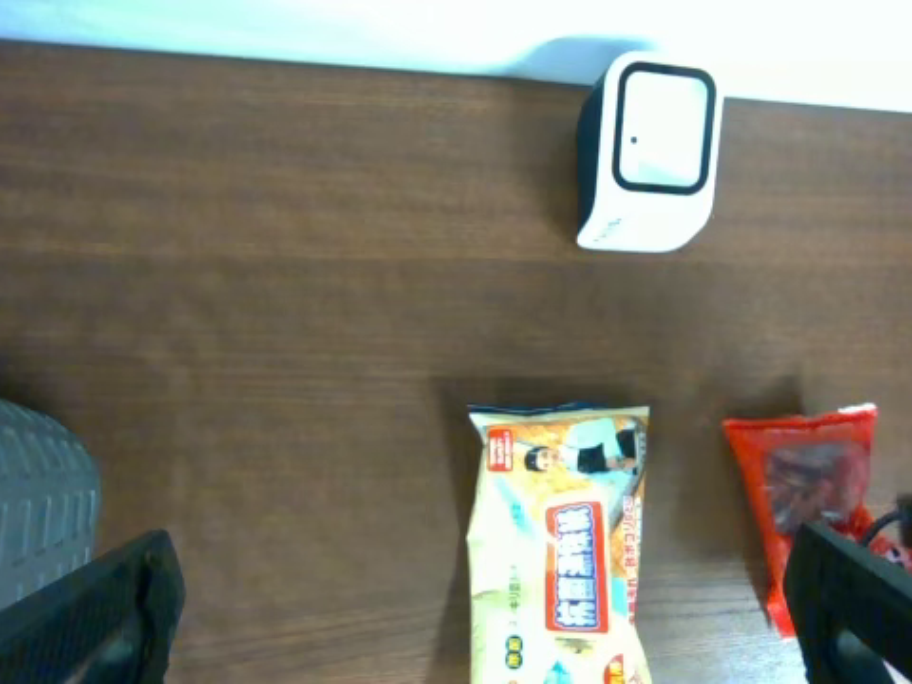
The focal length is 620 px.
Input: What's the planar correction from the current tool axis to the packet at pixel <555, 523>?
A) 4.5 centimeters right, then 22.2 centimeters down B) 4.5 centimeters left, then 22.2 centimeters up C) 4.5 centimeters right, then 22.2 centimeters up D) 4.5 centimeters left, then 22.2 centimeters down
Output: A)
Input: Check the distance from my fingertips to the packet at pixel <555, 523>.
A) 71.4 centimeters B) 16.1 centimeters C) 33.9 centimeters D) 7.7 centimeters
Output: C)
